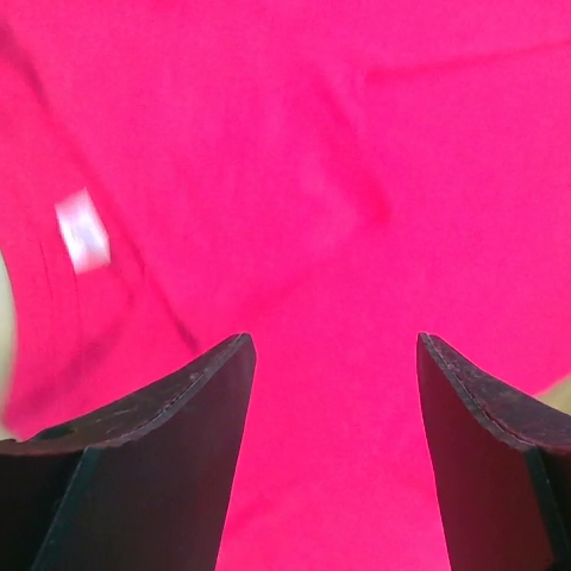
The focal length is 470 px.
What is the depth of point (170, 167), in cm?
25.5
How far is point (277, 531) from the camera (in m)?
0.288
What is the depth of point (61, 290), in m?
0.229
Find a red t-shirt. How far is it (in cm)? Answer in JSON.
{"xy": [338, 179], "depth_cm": 31.1}
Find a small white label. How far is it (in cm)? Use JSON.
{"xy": [83, 232], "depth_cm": 23.3}
